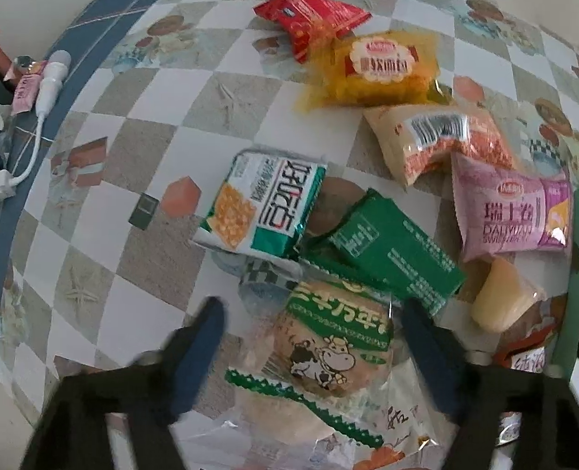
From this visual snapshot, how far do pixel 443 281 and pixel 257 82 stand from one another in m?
0.20

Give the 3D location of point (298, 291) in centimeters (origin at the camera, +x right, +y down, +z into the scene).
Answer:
(0.3, 2.4, 11.8)

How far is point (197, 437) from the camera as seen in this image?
5.87 inches

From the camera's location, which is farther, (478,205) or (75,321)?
(75,321)

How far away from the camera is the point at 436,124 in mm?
134

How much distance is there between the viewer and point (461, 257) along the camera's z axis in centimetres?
14.5

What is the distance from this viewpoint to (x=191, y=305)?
17.1cm

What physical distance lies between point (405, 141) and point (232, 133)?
121mm

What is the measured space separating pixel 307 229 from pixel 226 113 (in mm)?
111

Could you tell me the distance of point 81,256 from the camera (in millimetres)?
190

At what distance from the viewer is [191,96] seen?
211 mm

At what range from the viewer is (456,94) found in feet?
0.60

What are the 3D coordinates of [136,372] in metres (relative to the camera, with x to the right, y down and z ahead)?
(-0.045, 0.040, 0.068)

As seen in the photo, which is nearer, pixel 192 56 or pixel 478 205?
pixel 478 205

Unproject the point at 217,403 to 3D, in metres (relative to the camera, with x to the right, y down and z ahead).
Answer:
(-0.047, 0.107, 0.154)

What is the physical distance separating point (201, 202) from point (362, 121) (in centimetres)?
12.5

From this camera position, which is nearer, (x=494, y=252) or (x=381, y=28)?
(x=494, y=252)

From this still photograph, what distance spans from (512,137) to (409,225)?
0.14 metres

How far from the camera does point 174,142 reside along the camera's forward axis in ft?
0.66

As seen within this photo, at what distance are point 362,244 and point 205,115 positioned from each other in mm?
155

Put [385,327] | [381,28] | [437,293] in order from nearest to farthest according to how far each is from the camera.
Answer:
[385,327] → [437,293] → [381,28]

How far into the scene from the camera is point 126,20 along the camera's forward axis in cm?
27.2

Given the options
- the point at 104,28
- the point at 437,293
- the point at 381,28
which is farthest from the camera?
the point at 104,28
